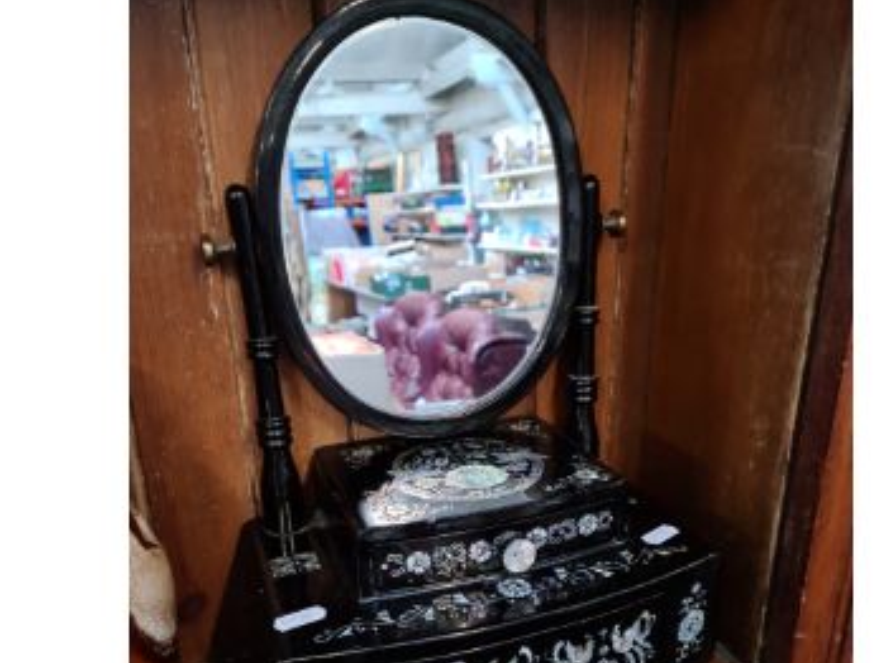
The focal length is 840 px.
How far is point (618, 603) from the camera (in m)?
0.42
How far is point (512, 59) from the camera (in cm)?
46.9
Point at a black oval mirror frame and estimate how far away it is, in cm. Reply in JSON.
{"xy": [272, 198], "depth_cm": 44.1}
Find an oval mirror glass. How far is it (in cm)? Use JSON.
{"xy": [424, 223], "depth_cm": 48.1}
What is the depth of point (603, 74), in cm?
50.1
